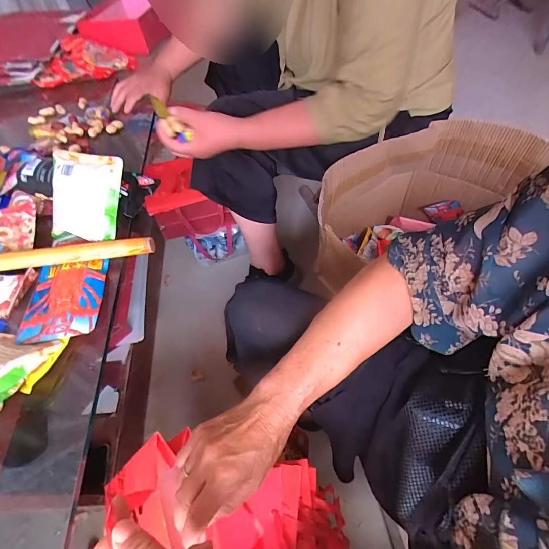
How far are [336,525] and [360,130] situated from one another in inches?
24.62

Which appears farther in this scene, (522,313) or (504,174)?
(504,174)

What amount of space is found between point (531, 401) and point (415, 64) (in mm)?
573

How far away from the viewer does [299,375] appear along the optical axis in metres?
0.33

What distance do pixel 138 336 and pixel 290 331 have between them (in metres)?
0.55

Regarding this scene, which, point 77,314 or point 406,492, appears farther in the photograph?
point 77,314

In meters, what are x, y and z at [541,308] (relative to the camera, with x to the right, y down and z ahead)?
(0.200, 0.025, 0.238)

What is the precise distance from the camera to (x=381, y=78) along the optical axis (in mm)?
474

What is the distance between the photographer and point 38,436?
1.260ft

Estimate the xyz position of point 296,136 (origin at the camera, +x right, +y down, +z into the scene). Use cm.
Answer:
(3.8, -23.2, 53.5)

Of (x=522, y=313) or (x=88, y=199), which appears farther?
(x=88, y=199)

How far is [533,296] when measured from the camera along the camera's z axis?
242 millimetres

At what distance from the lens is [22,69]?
2.680ft

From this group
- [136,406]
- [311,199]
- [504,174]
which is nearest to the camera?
[504,174]

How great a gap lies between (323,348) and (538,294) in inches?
7.33

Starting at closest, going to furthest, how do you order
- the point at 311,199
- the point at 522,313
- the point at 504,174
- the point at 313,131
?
the point at 522,313, the point at 313,131, the point at 504,174, the point at 311,199

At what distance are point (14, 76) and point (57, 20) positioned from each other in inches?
10.56

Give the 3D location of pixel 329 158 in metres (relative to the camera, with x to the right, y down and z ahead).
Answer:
(0.116, -0.243, 0.665)

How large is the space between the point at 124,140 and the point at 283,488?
760 millimetres

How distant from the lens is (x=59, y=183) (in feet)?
1.58

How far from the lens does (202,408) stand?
816mm

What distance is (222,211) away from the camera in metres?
0.87

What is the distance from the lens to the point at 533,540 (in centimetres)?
21.6
